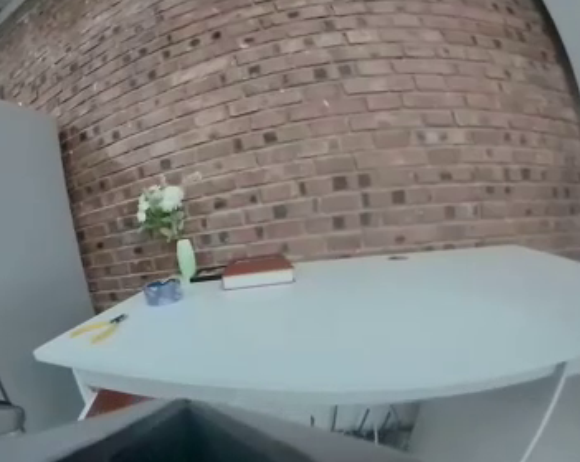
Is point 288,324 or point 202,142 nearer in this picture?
point 288,324

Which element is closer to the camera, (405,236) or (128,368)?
(128,368)

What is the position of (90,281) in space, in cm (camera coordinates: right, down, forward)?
(-81.4, 18.6, 79.1)

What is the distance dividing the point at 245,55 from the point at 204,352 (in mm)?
867

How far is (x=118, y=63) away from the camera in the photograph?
728 millimetres

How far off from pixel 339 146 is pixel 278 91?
246 millimetres

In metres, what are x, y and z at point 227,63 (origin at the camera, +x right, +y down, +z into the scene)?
(-0.165, -0.553, 0.752)

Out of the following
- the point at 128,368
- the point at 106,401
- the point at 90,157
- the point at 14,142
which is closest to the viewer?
the point at 128,368

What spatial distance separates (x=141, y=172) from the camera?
76.7cm

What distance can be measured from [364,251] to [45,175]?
1111 millimetres

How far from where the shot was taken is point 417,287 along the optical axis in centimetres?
47.9

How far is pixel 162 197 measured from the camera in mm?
690

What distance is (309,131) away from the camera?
779 mm

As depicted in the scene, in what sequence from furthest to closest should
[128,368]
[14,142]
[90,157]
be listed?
[90,157]
[14,142]
[128,368]

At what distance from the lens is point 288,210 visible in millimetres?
795

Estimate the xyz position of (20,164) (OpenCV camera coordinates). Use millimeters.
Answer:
(-818, -275, 499)

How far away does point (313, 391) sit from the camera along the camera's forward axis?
20.8 cm

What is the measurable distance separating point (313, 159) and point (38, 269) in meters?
0.941

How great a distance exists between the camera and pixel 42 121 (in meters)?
0.603

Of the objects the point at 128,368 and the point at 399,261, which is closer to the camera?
the point at 128,368

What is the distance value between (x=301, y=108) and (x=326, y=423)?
1059mm

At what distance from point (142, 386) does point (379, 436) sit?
35.94 inches

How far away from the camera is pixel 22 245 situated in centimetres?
46.8
